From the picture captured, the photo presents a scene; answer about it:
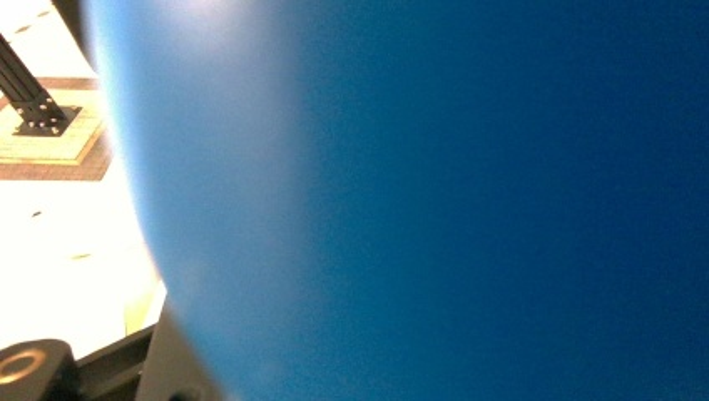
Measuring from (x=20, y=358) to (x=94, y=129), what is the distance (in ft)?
1.334

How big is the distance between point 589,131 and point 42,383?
8.2cm

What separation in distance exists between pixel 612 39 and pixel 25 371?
0.297ft

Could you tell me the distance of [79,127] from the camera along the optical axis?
1.261 feet

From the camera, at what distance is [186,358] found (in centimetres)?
6.2

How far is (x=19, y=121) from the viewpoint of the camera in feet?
1.254

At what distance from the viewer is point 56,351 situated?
6.1 centimetres

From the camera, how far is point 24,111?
0.377m

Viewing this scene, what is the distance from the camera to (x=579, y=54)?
0.035 metres

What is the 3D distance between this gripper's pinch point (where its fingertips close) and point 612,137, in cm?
7.9

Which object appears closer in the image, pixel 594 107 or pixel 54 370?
pixel 594 107

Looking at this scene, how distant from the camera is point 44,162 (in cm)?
35.6

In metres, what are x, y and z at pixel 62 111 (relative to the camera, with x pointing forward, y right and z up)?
(0.396, -0.320, 0.098)

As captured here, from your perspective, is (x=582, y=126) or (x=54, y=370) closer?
(x=582, y=126)

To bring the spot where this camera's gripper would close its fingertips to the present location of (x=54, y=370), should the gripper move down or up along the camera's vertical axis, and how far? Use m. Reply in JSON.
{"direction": "down", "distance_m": 0.021}

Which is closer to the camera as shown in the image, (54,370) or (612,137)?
(612,137)

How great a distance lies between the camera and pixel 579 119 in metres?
0.037

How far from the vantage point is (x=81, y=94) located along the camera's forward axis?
416 mm

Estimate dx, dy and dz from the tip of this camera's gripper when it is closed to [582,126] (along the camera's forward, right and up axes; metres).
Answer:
(-0.075, 0.015, 0.014)

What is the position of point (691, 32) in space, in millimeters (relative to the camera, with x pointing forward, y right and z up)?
(33, 30, 15)

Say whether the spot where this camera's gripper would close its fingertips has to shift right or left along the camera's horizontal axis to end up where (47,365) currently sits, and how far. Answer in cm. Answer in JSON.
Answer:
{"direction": "left", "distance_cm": 5.9}

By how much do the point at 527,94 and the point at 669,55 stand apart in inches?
0.49

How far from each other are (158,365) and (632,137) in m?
0.074

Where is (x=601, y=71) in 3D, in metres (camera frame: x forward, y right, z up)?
(0.035, 0.024, 0.013)
